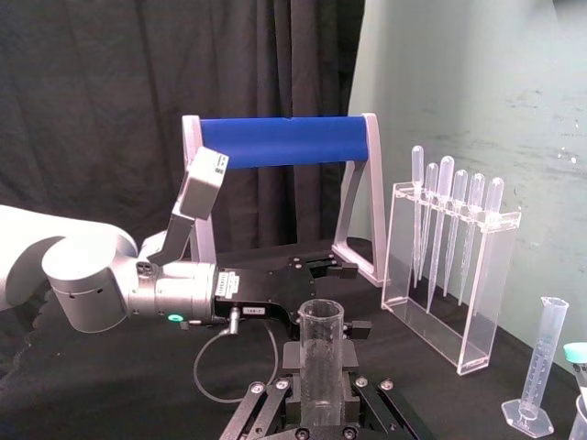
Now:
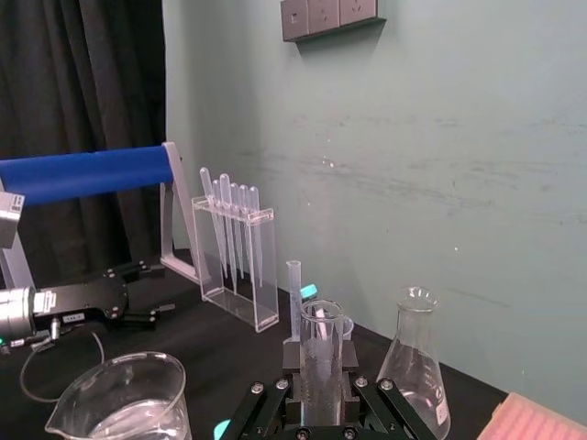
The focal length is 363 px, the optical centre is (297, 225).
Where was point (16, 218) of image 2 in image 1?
[219, 182]
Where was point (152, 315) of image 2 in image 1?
[344, 331]
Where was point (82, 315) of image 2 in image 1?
[262, 310]
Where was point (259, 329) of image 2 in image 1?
[461, 371]
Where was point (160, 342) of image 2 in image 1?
hidden
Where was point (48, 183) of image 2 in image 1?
[242, 148]
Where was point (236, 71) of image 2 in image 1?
[445, 37]
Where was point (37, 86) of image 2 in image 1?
[238, 55]
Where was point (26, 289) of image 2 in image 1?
[211, 266]
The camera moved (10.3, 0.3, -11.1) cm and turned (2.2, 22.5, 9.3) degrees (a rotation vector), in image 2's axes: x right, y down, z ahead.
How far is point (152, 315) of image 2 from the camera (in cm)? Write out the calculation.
In image 1: (344, 331)
Lens distortion: small
With the camera's turn undone = (344, 331) rotated by (-2.2, -22.5, -9.3) degrees = (218, 351)
Shift in x = 218 - 152 = 66 px
Pixels from centre = 218 - 297 = -79 px
Depth = (focal length × move right - pixels from centre × move ahead) / shift = (363 × 10.3 - (-79) × (-11.1)) / 66 = (3738.9 - 876.9) / 66 = 2862 / 66 = 43.4 cm
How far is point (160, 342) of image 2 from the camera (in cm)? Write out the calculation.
In image 1: hidden, so can't triangulate
Estimated depth ≈ 54.1 cm
